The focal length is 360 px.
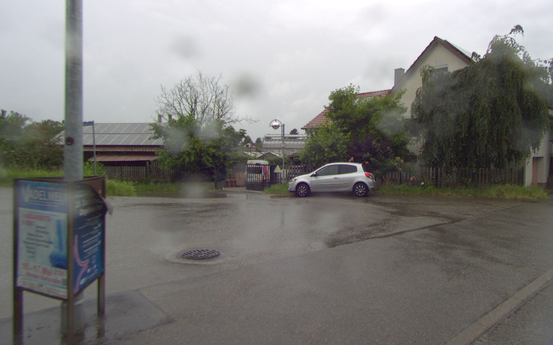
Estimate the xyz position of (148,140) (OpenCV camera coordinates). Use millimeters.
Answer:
(-9011, -2179, 25015)

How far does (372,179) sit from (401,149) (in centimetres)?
648

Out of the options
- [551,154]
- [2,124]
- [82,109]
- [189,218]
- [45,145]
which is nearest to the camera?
[82,109]

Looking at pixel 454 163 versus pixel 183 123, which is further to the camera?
pixel 183 123

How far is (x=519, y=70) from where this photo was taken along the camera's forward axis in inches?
576

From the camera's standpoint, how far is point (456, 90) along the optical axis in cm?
1625

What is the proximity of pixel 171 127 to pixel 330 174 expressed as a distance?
9969 mm

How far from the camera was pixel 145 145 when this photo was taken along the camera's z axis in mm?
24695

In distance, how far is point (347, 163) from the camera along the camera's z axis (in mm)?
15609

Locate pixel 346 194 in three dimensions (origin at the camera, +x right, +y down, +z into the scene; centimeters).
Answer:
(337, 101, 1714)

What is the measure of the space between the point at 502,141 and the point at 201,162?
1481cm

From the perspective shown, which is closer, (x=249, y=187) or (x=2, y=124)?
(x=249, y=187)

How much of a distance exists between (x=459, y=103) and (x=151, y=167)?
61.4 feet

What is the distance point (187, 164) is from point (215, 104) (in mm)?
15741

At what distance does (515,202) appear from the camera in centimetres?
1300

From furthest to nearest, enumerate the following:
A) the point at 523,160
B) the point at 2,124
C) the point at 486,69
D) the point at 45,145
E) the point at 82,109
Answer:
1. the point at 2,124
2. the point at 45,145
3. the point at 523,160
4. the point at 486,69
5. the point at 82,109

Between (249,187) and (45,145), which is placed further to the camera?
(45,145)

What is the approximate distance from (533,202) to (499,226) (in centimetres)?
676

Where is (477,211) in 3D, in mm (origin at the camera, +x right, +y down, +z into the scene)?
(5941, 1111, 10448)

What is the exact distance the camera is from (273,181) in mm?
19870

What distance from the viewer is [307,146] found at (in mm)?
17861

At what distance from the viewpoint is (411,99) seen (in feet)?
72.3

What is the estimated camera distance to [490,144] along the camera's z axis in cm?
1531
